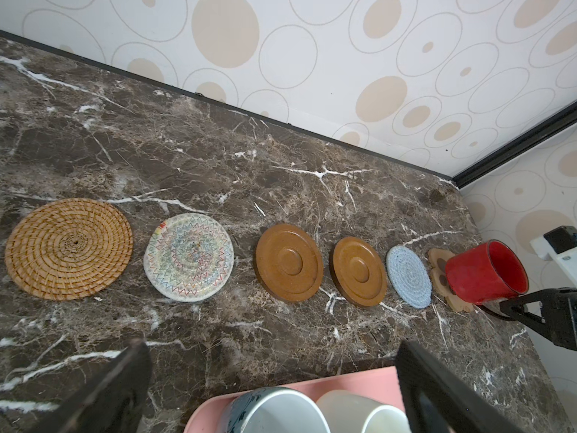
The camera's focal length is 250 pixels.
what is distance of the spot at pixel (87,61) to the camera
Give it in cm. 36.6 centimeters
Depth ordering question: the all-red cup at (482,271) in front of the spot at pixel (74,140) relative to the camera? nope
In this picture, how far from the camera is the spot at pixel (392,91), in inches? 20.9 inches
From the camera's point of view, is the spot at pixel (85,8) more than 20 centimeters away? yep
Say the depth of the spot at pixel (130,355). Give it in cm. 7.9 centimeters
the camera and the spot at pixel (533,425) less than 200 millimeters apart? nope
